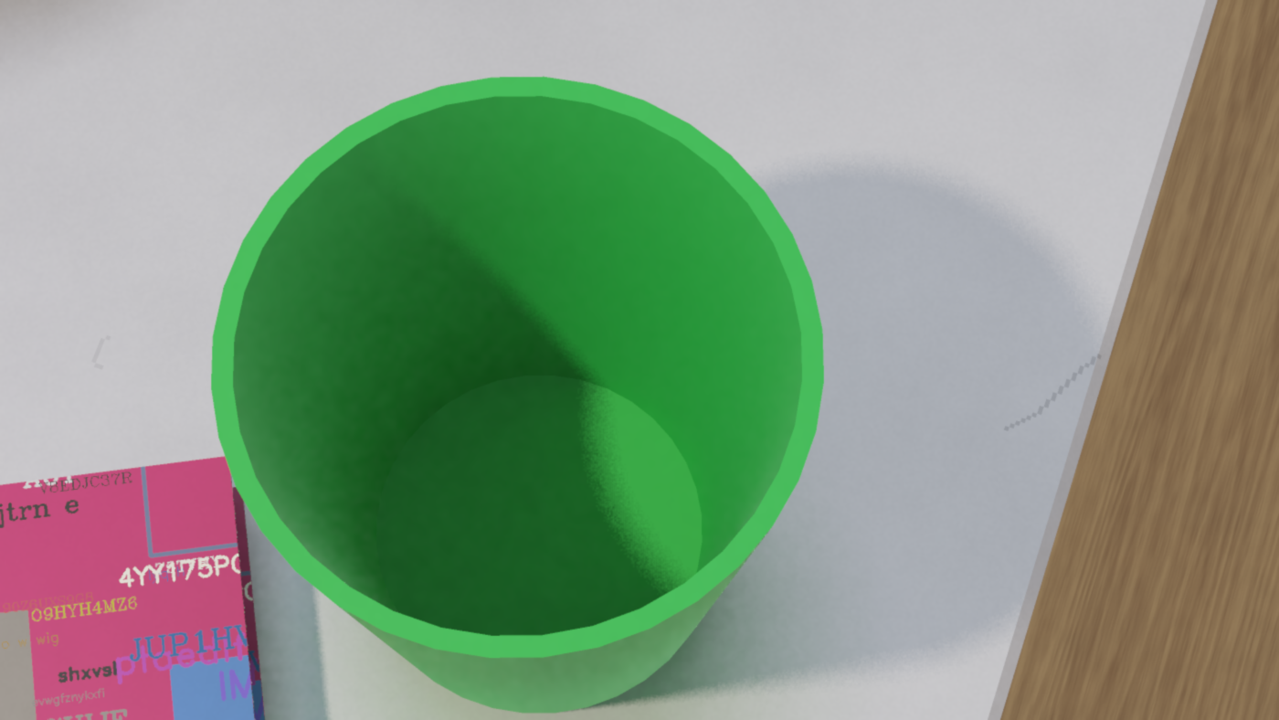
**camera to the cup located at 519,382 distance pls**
54.2 cm.

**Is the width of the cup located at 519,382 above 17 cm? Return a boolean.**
false

